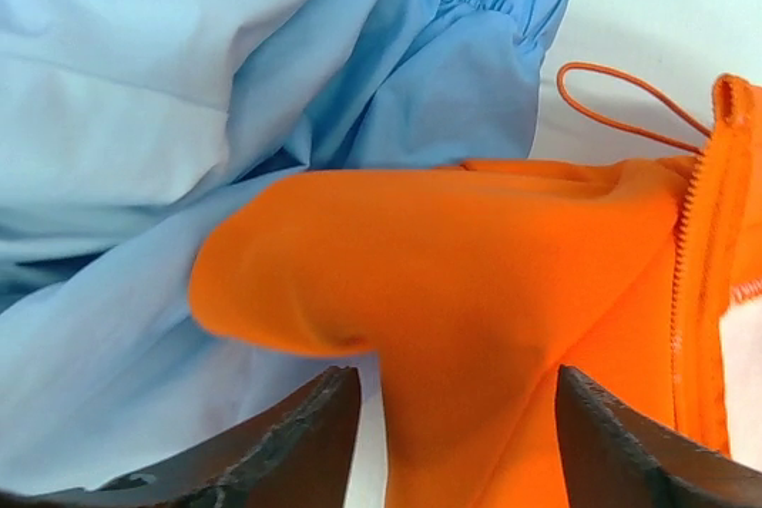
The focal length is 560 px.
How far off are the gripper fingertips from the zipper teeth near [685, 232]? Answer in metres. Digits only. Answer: 0.084
